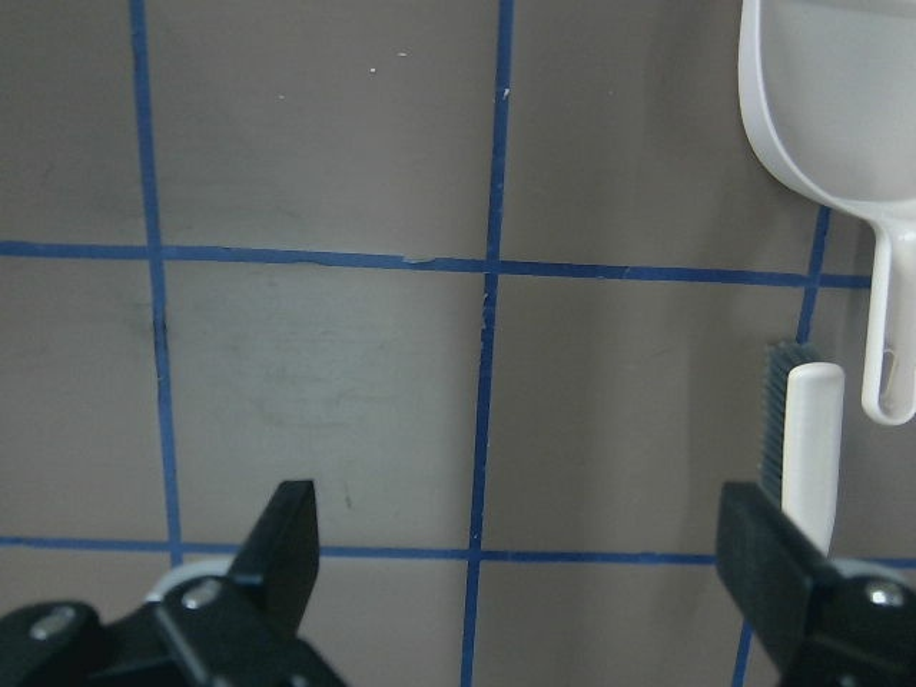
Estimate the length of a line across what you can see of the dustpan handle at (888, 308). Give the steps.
Actual span ≈ 13.5 cm
Edges: (888, 222), (888, 424)
Span in the image = 424 - 222 = 202 px
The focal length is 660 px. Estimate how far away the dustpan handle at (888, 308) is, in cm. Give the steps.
Depth = focal length * actual span / span in the image = 660 * 13.5 / 202 = 44.1 cm
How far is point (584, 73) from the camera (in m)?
0.466
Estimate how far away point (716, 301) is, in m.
0.498
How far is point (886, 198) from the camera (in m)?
0.488
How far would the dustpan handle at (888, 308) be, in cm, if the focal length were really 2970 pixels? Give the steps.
Depth = focal length * actual span / span in the image = 2970 * 13.5 / 202 = 198.5 cm
